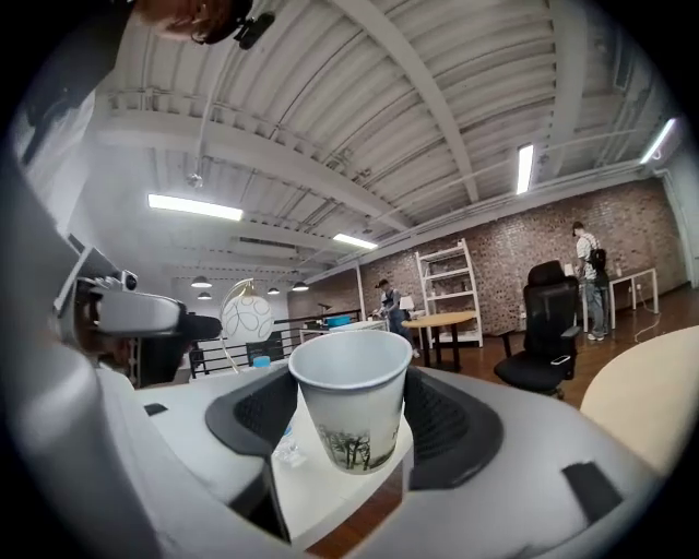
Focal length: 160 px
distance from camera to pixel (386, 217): 119.2 in
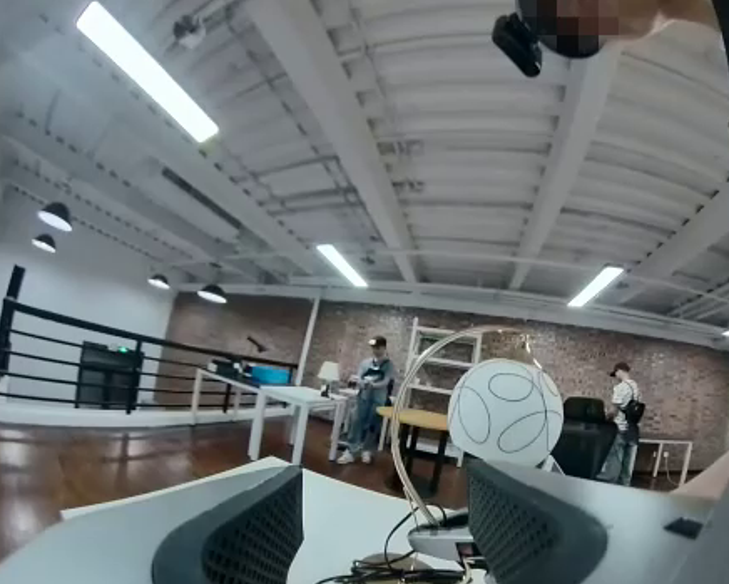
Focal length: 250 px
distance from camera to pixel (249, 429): 121.4 in
